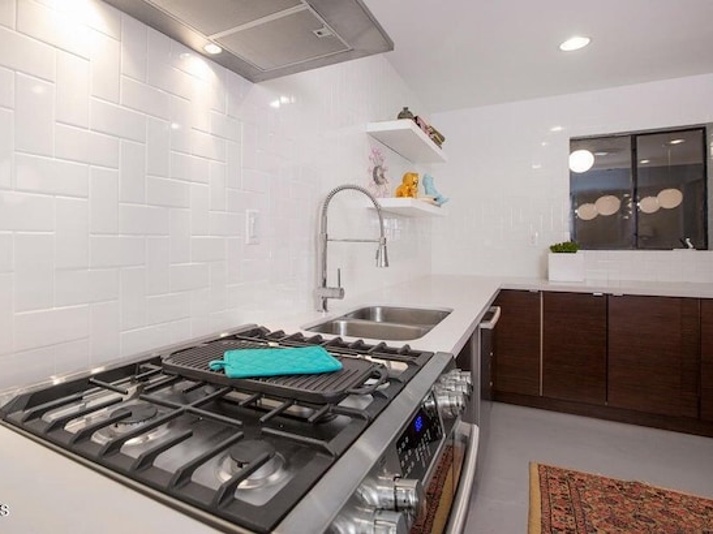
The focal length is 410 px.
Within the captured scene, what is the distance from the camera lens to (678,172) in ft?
10.6

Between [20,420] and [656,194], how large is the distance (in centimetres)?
399

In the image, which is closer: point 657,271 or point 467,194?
point 657,271

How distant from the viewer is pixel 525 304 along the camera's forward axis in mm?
2978

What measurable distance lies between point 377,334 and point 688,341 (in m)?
2.12

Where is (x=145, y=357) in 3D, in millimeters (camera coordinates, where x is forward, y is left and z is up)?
(943, 502, -215)

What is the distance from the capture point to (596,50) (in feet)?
8.66

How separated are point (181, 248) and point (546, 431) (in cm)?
253

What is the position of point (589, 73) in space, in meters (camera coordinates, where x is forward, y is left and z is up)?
(3.00, -1.66, 1.39)

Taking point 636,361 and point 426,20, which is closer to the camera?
point 426,20

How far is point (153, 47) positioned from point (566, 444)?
110 inches

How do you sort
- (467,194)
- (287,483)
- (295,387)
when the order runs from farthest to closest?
(467,194)
(295,387)
(287,483)

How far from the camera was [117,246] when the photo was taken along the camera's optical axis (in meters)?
0.94

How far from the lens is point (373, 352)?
3.47ft

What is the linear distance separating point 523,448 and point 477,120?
107 inches

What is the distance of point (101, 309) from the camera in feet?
2.97

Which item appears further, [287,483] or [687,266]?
[687,266]

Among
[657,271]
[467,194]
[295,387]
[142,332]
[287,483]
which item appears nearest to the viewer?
[287,483]

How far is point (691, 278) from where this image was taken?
3130 mm

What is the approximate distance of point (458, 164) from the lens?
3.82 meters

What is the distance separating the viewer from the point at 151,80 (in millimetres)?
1016

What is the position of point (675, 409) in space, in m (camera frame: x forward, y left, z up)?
(2.65, -1.99, -0.89)

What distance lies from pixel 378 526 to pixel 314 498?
8 centimetres
